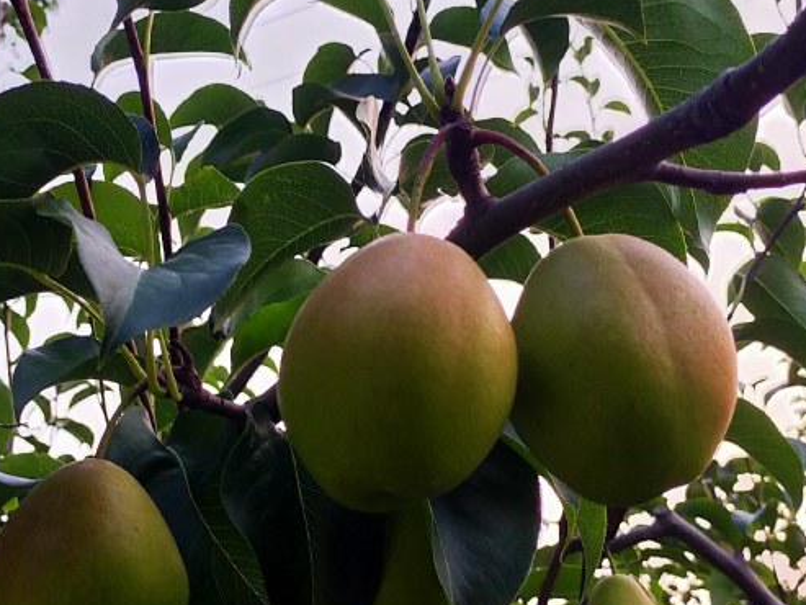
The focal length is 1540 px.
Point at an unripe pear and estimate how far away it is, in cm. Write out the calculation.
Position in the image: (396, 371)
Edges: (357, 509), (438, 239)
Size in pixels = sqrt((438 - 357)^2 + (509 - 239)^2) = 282 px
Real size: about 7.0 cm
Depth = focal length * real size / size in pixels = 1540 * 7.0 / 282 = 38.2 cm
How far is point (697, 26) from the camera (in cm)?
47.0
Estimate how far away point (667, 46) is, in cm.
47.5
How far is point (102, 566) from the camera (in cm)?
43.1
